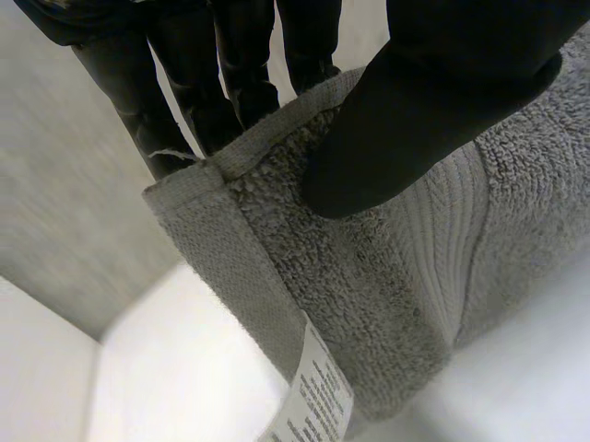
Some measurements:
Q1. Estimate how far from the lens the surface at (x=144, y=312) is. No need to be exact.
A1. 58 centimetres.

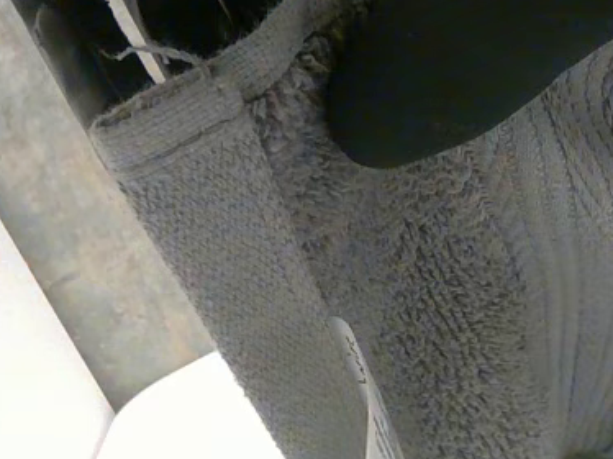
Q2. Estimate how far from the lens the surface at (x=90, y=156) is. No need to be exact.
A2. 63 centimetres.

